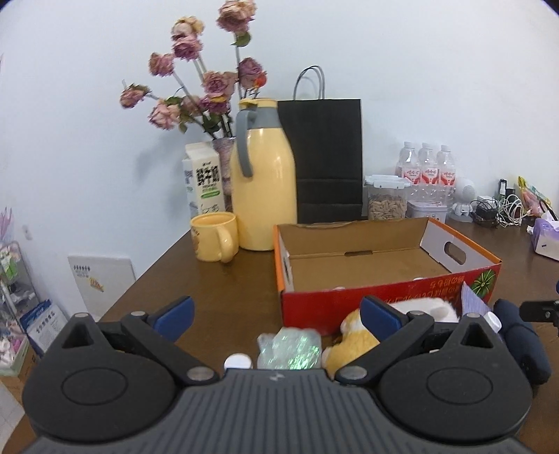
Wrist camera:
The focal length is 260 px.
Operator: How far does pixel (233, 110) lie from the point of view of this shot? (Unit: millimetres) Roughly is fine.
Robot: 673 millimeters
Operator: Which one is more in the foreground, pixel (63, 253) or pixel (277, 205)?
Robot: pixel (277, 205)
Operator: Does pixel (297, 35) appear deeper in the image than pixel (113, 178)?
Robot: no
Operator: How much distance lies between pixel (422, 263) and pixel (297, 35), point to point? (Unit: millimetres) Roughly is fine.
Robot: 677 millimeters
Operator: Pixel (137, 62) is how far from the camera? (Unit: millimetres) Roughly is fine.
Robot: 642 millimeters
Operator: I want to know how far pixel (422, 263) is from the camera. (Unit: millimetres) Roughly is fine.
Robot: 440 millimeters
